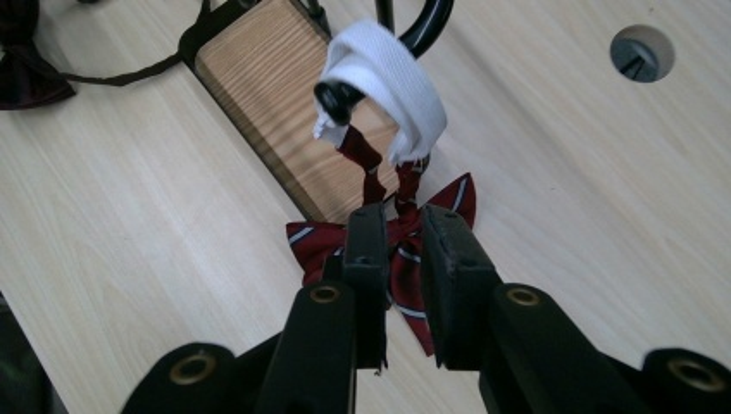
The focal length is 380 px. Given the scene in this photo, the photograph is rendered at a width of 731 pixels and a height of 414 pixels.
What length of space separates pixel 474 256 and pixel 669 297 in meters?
0.282

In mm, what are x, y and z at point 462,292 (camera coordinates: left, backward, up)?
(-19, -74, -17)

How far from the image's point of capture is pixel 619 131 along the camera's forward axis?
0.288 m

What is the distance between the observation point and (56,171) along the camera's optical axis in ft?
1.003

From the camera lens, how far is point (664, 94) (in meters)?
0.290

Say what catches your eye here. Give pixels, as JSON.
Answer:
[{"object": "red striped bow tie", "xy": [449, 202]}]

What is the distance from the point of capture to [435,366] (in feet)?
0.891

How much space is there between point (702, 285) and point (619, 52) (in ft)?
0.622

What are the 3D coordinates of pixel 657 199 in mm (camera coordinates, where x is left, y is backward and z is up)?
(-220, -280, 6)

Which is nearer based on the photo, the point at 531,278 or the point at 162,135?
the point at 531,278

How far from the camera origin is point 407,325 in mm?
277

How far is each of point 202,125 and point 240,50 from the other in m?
0.068

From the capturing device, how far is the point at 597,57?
0.298 meters

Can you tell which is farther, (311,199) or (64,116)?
(64,116)

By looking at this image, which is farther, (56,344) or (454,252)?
(56,344)

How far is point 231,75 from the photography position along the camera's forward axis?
11.81 inches

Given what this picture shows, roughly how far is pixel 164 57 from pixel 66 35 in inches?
3.69

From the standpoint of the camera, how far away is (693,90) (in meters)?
0.289
